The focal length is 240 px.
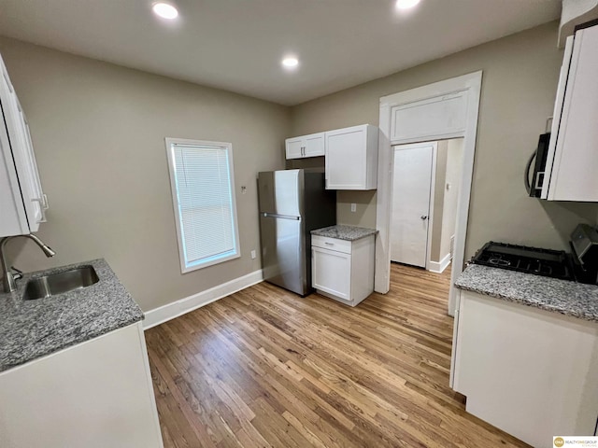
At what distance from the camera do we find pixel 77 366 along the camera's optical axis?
1.02 m

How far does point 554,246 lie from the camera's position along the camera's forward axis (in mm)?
1940

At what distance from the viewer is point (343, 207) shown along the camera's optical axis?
3.33 meters

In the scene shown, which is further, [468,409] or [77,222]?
[77,222]

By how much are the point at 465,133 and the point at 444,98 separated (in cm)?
41

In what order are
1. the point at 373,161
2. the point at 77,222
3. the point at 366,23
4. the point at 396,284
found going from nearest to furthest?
the point at 366,23
the point at 77,222
the point at 373,161
the point at 396,284

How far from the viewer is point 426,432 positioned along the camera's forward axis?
4.80 ft

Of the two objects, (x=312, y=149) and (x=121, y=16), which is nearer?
(x=121, y=16)

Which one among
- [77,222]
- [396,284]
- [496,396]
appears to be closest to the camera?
[496,396]

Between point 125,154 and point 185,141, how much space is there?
59cm

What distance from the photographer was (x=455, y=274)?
2469mm

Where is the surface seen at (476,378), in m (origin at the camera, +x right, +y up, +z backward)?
(1.09, -0.95, -1.49)

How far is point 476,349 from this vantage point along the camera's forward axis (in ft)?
4.77

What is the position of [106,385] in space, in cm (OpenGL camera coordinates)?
(-87, -73, -110)

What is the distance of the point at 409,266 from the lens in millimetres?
4145

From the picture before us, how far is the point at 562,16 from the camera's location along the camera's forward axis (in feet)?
5.13

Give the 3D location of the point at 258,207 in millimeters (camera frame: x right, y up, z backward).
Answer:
(-593, 238, -3523)

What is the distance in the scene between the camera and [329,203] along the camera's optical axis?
10.8 feet

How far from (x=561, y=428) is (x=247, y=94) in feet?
12.9

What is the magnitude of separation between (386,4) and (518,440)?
109 inches

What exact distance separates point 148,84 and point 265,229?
208 centimetres

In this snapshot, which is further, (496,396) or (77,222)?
(77,222)

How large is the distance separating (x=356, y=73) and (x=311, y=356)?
9.37ft
